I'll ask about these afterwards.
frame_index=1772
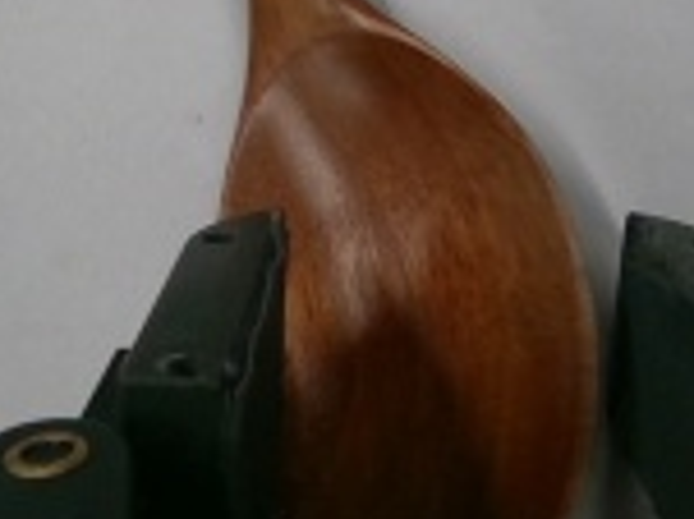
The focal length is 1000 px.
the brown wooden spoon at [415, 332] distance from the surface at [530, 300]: 1.0 cm
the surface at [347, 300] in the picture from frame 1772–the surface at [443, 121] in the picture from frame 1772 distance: 1.9 cm
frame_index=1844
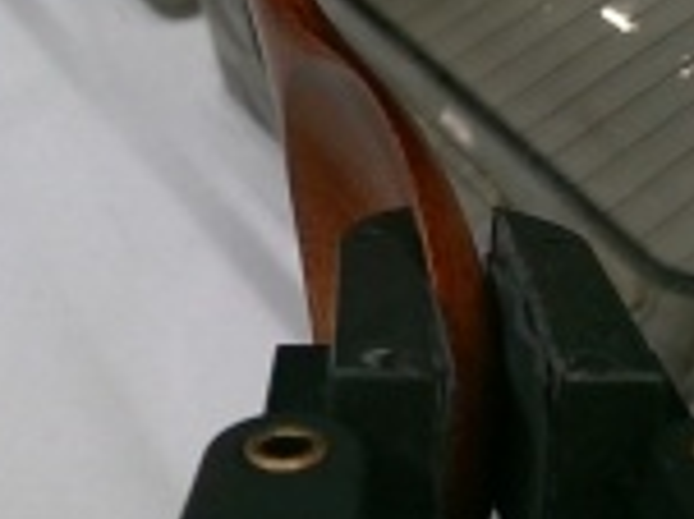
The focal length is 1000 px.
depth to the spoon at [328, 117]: 12.4 cm
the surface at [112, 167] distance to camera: 25.5 cm
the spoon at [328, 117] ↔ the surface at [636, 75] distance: 15.4 cm
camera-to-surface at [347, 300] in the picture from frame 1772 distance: 9.1 cm
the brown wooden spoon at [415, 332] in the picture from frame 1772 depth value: 8.7 cm
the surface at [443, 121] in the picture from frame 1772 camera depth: 9.3 cm
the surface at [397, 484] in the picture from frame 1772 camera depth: 8.5 cm
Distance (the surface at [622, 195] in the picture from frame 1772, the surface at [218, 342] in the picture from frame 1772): 6.3 cm
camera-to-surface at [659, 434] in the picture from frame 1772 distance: 8.0 cm
